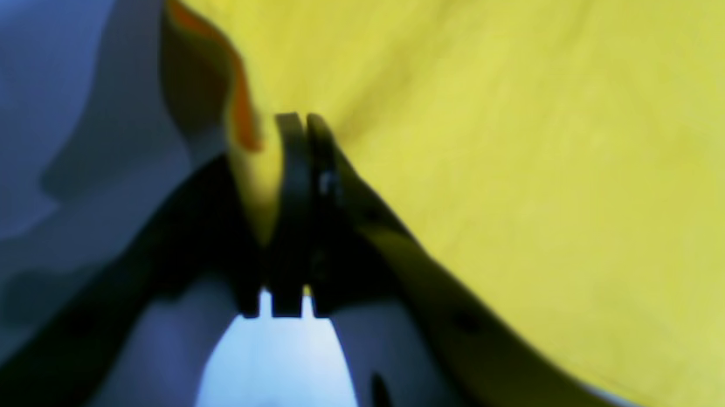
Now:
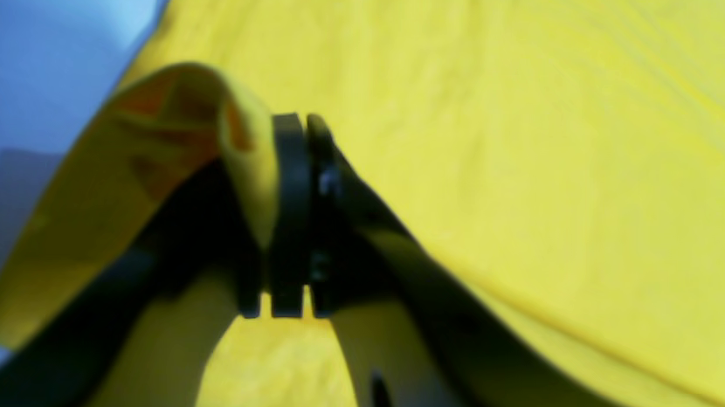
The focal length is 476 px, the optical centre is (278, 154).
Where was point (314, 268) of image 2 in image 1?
on the gripper
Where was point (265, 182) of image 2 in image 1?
moved
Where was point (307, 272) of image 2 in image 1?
on the gripper
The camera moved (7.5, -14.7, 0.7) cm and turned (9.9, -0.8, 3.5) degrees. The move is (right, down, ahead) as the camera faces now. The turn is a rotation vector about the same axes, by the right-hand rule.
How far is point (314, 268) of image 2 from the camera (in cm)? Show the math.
Match in image 1: it moves with the camera, so can't triangulate
Estimated depth ≈ 9.5 cm
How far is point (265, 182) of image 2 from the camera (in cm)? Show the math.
Match in image 1: it moved, so can't triangulate
Estimated depth ≈ 9.0 cm
